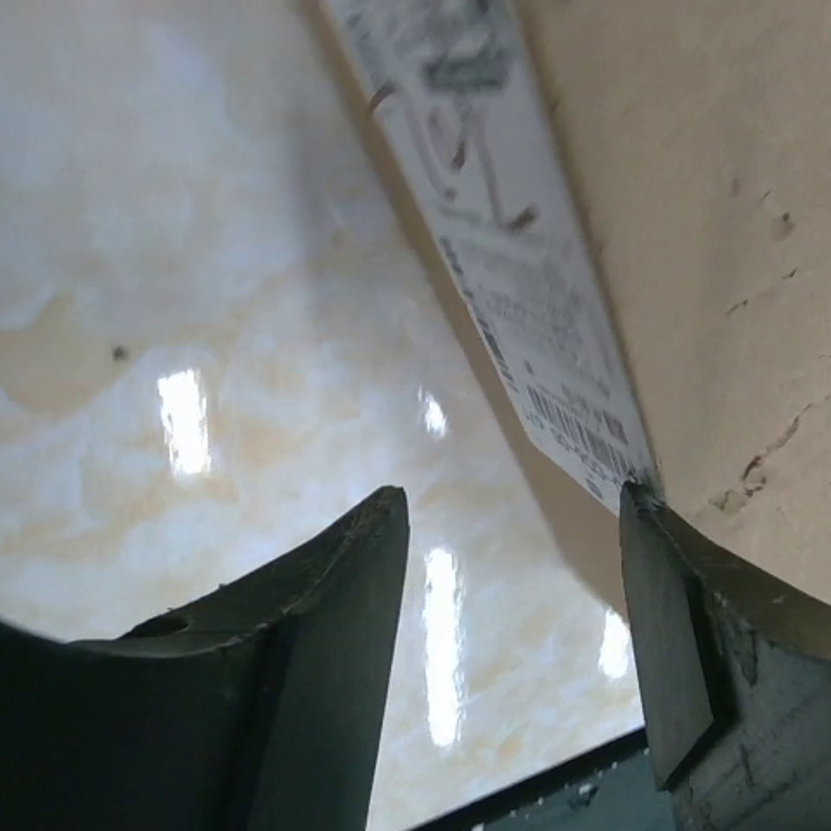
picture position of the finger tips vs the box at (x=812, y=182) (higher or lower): lower
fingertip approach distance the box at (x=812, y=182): 1.3 inches
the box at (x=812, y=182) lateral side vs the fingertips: right
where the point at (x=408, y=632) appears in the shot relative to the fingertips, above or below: below
